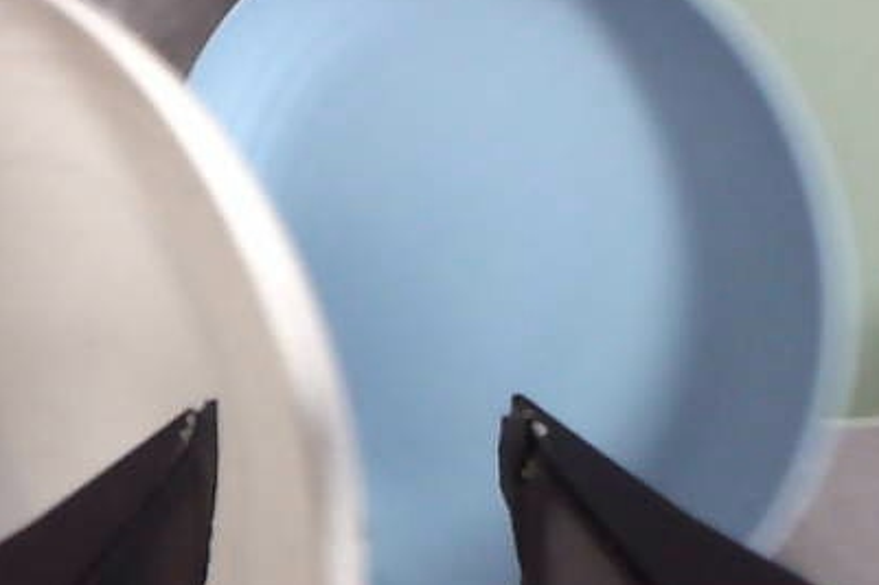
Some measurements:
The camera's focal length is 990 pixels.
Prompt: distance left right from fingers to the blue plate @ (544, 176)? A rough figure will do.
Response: Estimate: 49 mm right.

